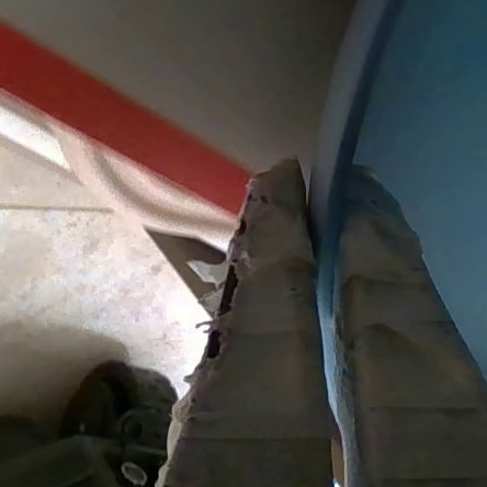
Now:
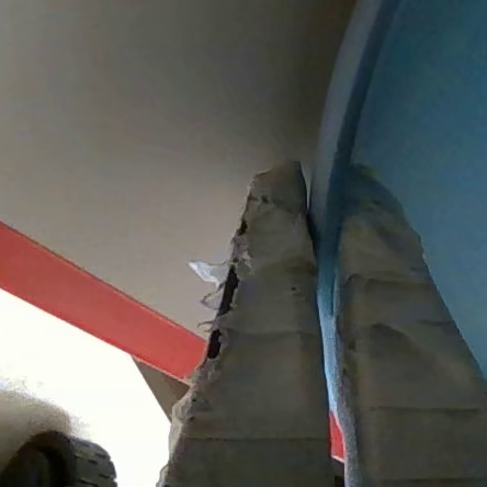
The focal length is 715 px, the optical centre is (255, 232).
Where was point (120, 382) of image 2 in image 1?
[174, 310]
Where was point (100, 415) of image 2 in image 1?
[157, 343]
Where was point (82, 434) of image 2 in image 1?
[141, 363]
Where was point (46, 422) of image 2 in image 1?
[106, 353]
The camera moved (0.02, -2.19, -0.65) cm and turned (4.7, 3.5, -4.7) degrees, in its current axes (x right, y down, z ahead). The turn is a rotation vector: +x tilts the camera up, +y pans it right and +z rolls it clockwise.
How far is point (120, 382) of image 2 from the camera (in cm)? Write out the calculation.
In image 1: (174, 310)
Lens distortion: small
Corrected for the turn = (174, 310) rotated by (-4.7, -3.5, 4.7) degrees = (119, 362)
Shift in y = 362 - 382 = -20 px
Pixels from centre = 362 - 232 = 130 px
Depth = (focal length × move down - pixels from centre × move ahead) / shift = (715 × (-2.19) - 130 × (-0.65)) / (-20) = (-1565.85 - (-84.5)) / (-20) = -1481.35 / (-20) = 74.1 cm
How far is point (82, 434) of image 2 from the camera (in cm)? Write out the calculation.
In image 1: (141, 363)
Lens distortion: small
Corrected for the turn = (141, 363) rotated by (-4.7, -3.5, 4.7) degrees = (80, 415)
Shift in y = 415 - 434 = -19 px
Pixels from centre = 415 - 232 = 183 px
Depth = (focal length × move down - pixels from centre × move ahead) / shift = (715 × (-2.19) - 183 × (-0.65)) / (-19) = (-1565.85 - (-118.95)) / (-19) = -1446.9 / (-19) = 76.2 cm
